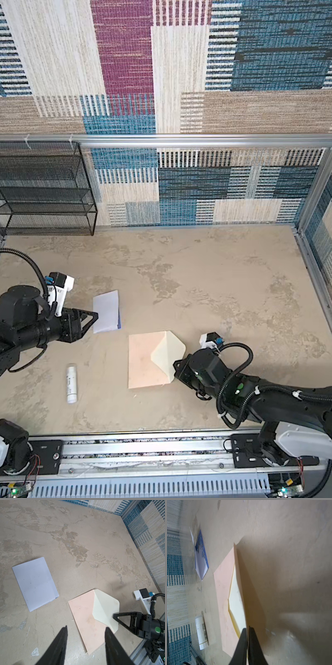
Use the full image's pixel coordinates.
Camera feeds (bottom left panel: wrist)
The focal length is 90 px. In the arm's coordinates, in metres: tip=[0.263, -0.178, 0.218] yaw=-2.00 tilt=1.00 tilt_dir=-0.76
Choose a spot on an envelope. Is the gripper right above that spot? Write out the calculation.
Envelope: at (84, 614)
Spot straight below the gripper: (51, 630)
Error right in the picture ≈ 0.102 m
Error up in the picture ≈ 0.044 m
Picture right, in the arm's axes = (cos(yaw), sin(yaw)) = (cos(-2.00), sin(-2.00)) = (-0.416, -0.909)
Picture up, in the arm's axes = (-sin(yaw), cos(yaw)) = (0.909, -0.416)
Move = error right × picture right + error up × picture up = 0.102 × (-0.416, -0.909) + 0.044 × (0.909, -0.416) = (-0.002, -0.111) m
New position = tip + move = (0.263, -0.178) + (-0.002, -0.111) = (0.261, -0.289) m
Distance to move = √((-0.002)² + (-0.111)²) = 0.111 m
Lined up (within 0.02 m)? 0.111 ≥ 0.02, so no
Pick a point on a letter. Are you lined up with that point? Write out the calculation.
Letter: at (36, 584)
Spot straight below the gripper: (51, 630)
Error right in the picture ≈ -0.062 m
Error up in the picture ≈ 0.112 m
Picture right, in the arm's axes = (cos(yaw), sin(yaw)) = (cos(-2.00), sin(-2.00)) = (-0.416, -0.909)
Picture up, in the arm's axes = (-sin(yaw), cos(yaw)) = (0.909, -0.416)
Move = error right × picture right + error up × picture up = -0.062 × (-0.416, -0.909) + 0.112 × (0.909, -0.416) = (0.128, 0.010) m
New position = tip + move = (0.263, -0.178) + (0.128, 0.010) = (0.391, -0.168) m
Distance to move = √(0.128² + 0.010²) = 0.128 m
Lined up (within 0.02 m)? 0.128 ≥ 0.02, so no
